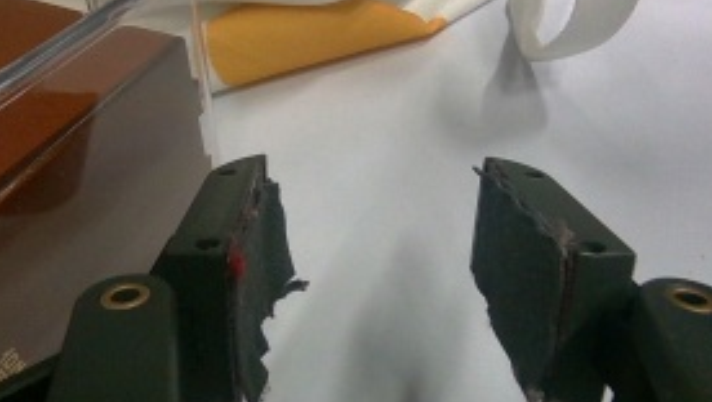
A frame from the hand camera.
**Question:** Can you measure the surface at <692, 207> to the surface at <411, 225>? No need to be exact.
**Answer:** approx. 9 cm

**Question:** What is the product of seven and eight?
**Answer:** The product of seven and eight is fifty-six.

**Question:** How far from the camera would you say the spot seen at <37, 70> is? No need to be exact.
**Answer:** approx. 7 cm

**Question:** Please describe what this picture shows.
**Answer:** Two dark gripper jaws with ragged padding are open above a white surface, with a brownish box-like object and clear plastic edge at the left, an orange-yellow item at the top, and a curled white strip at the upper right.

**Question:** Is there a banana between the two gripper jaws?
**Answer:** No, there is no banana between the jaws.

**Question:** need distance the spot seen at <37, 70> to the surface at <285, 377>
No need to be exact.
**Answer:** approx. 9 cm

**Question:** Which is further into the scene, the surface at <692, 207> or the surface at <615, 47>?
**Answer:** the surface at <615, 47>

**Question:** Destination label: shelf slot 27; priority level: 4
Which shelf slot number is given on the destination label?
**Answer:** The shelf slot number given is 27.

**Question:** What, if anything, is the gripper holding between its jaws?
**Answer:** Nothing

